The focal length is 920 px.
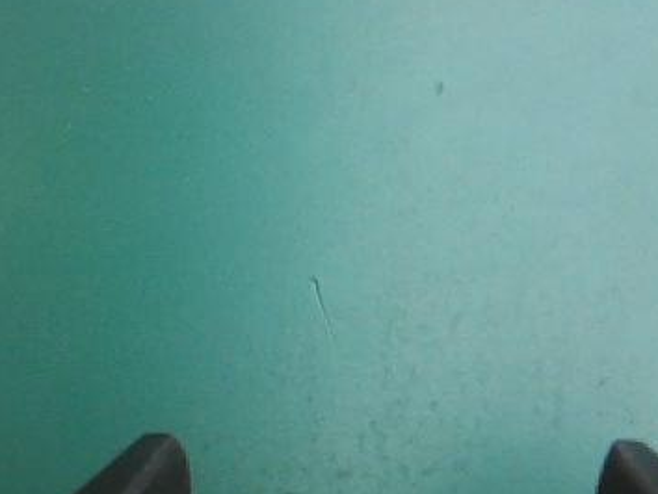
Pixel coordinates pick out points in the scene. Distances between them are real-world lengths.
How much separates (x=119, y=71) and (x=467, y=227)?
0.516 feet

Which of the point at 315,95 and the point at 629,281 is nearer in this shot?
the point at 629,281

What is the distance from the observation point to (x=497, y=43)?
13.76 inches

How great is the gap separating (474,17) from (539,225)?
0.088 meters

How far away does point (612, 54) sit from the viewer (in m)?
0.338

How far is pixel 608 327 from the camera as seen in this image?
312mm

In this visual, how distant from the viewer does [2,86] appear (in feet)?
1.282

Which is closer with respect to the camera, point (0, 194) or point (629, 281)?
point (629, 281)

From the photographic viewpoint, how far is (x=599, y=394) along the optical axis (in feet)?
1.007

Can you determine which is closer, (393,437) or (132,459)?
(132,459)

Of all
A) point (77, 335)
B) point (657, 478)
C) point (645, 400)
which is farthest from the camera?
point (77, 335)

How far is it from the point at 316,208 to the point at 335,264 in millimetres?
23

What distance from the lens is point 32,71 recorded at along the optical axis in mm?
390

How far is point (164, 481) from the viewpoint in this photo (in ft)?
0.355

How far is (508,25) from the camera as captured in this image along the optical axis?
1.151 ft

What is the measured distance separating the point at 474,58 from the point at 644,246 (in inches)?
3.78

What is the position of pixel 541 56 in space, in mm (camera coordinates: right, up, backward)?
(80, 72, -344)

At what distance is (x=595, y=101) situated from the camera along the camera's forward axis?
335 mm

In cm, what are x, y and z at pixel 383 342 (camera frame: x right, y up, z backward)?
(2.0, -3.4, -32.8)

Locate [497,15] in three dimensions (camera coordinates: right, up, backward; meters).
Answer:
(0.065, 0.089, -0.353)

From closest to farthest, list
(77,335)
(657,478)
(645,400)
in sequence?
(657,478), (645,400), (77,335)

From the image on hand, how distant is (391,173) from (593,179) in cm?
7.4

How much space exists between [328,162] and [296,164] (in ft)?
0.041
